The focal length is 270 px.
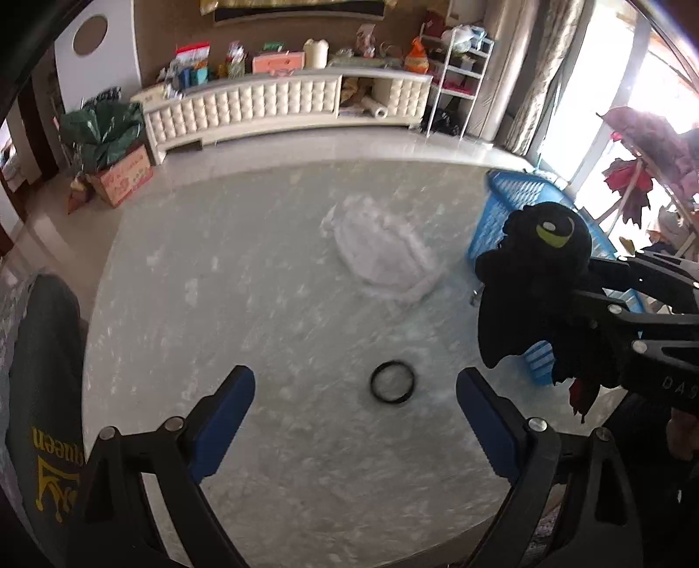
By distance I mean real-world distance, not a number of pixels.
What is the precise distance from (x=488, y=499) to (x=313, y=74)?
1.612 m

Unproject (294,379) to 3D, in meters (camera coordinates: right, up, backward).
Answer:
(-0.055, -0.081, -0.239)

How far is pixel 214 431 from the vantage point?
6.9 cm

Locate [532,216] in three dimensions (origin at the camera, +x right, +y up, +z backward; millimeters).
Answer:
(125, 53, -151)

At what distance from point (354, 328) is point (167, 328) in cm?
21.1

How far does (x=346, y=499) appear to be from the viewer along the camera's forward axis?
183 mm

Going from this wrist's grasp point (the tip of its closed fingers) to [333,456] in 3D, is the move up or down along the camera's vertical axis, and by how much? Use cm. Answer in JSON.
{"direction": "down", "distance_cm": 10.9}

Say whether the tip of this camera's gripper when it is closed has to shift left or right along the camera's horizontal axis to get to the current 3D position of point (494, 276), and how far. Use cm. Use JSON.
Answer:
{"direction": "right", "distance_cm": 9.2}

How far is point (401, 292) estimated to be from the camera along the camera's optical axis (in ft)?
0.978

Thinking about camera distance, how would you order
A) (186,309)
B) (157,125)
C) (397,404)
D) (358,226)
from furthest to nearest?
(157,125), (358,226), (186,309), (397,404)

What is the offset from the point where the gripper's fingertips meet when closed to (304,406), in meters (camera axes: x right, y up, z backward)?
(-0.043, -0.068, -0.096)

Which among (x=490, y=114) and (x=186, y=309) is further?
(x=490, y=114)

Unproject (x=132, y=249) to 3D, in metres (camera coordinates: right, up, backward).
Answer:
(-0.330, 0.065, -0.297)

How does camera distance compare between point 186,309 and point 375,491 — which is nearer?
point 375,491

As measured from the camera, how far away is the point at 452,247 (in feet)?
1.163

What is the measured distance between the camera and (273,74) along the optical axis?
3.150ft

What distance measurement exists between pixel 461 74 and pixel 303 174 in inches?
65.02

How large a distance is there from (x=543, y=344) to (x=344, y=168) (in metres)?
0.403

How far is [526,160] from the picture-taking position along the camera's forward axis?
1.596 meters

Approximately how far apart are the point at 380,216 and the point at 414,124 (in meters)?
1.565

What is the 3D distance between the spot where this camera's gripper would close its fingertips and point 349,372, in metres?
0.125

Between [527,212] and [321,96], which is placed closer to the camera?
[527,212]

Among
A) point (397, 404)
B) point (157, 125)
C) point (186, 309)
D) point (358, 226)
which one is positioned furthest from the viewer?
point (157, 125)

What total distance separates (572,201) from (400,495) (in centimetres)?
41.7

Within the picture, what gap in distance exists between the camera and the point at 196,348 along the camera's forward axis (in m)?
0.241

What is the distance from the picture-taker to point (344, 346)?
26.3 cm

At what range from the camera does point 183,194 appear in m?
0.367
